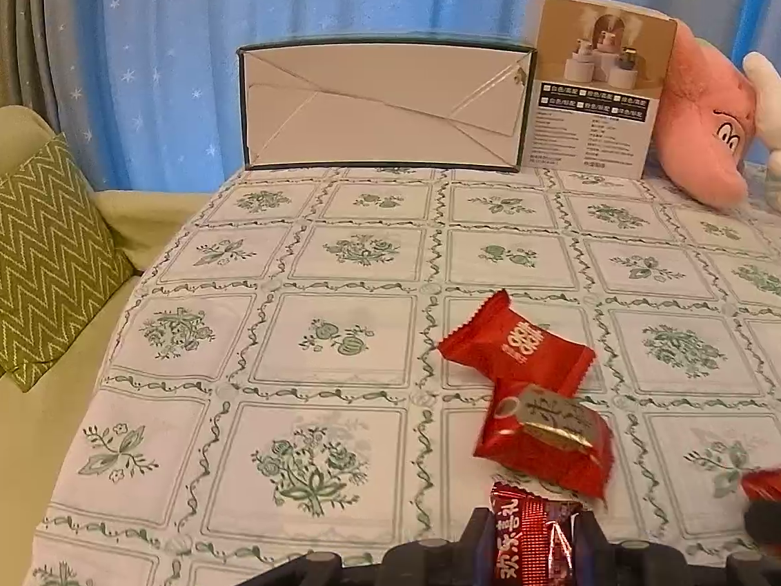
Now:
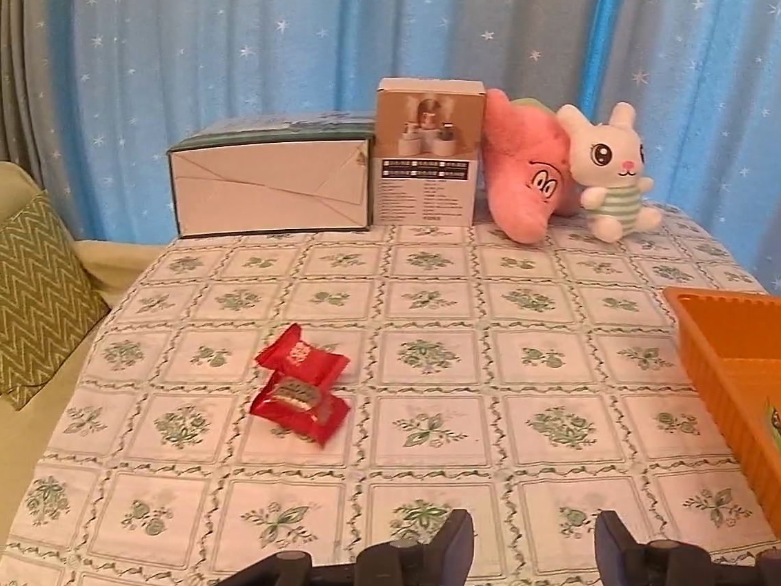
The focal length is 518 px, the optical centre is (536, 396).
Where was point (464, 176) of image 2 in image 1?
[642, 117]
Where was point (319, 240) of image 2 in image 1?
[455, 178]
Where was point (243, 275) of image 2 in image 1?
[359, 215]
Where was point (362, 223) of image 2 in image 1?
[511, 161]
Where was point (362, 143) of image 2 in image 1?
[524, 57]
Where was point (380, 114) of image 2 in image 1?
[545, 25]
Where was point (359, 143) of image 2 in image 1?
[521, 56]
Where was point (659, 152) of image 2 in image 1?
out of view
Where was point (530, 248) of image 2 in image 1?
[721, 213]
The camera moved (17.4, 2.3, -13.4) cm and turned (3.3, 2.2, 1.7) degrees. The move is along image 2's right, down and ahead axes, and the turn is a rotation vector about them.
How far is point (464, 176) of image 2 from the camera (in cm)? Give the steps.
Same point in image 1: (642, 117)
Lens distortion: too large to triangulate
Depth ≈ 62.1 cm
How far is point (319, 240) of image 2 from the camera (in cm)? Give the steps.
Same point in image 1: (455, 178)
Lens distortion: too large to triangulate
Depth ≈ 58.5 cm
